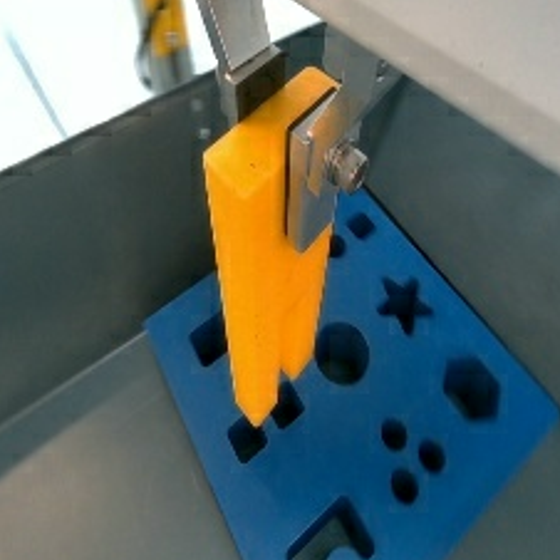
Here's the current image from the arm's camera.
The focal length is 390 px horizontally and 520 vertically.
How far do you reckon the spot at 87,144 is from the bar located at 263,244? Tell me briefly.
Around 208mm, point to point.
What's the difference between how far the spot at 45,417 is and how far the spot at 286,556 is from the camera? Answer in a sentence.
My estimate is 82mm.
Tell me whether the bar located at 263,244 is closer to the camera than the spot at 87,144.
yes
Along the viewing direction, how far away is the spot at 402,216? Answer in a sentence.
I'd say 426mm.
